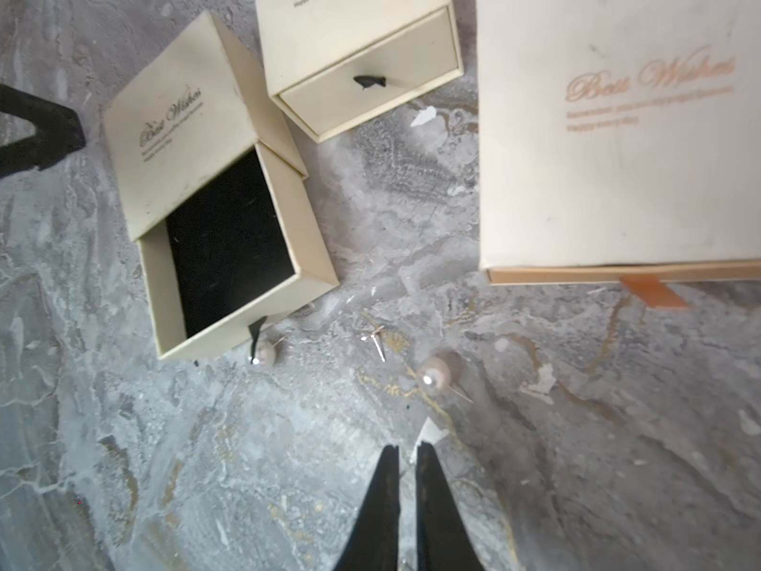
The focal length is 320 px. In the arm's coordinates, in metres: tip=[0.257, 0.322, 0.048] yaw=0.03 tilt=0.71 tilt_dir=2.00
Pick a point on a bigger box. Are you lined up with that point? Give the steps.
Bigger box: pixel (683, 135)
Where the gripper would land if it went straight down: (439, 434)
Gap right in the image ≈ 0.077 m
Gap up in the image ≈ 0.085 m
Image right, in the arm's axes = (cos(yaw), sin(yaw)) = (cos(0.03), sin(0.03)) = (1.000, 0.030)
Image up, in the arm's axes = (-sin(yaw), cos(yaw)) = (-0.030, 1.000)
Move = gap right × image right + gap up × image up = 0.077 × (1.000, 0.030) + 0.085 × (-0.030, 1.000) = (0.074, 0.087) m
Goal = tip + move = (0.257, 0.322) + (0.074, 0.087) = (0.331, 0.409) m
Distance to move = √(0.074² + 0.087²) = 0.114 m
Lined up (within 0.02 m)? 0.114 ≥ 0.02, so no
